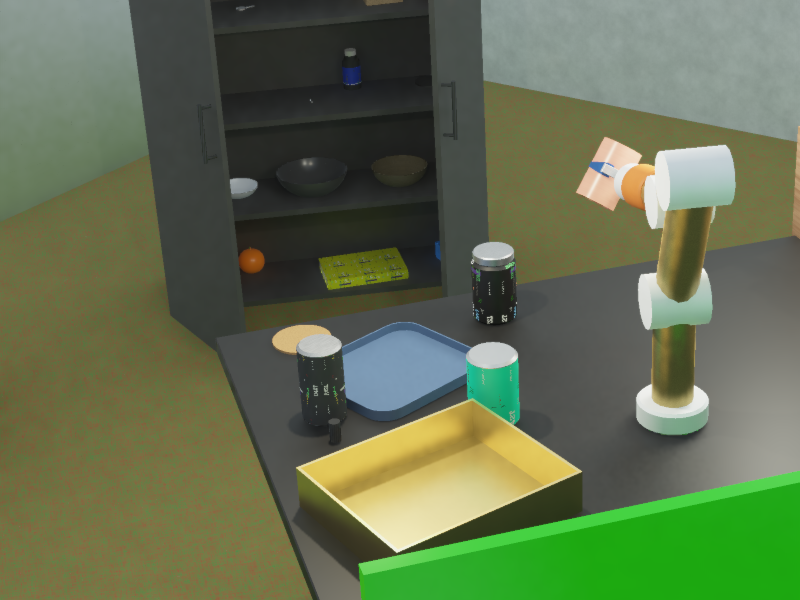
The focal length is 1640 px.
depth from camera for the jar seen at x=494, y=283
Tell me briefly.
The camera is 2.61 m from the jar seen at x=494, y=283.
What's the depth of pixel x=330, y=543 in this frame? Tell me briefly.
Around 2.14 m.
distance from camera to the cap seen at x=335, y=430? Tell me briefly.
Approximately 2.35 m.
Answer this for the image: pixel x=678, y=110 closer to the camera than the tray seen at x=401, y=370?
No
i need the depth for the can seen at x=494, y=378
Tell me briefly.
Its depth is about 2.32 m.
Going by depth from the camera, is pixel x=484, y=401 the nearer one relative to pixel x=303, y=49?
Yes
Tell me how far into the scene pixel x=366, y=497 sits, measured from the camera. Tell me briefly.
The camera is 2.22 m from pixel x=366, y=497.
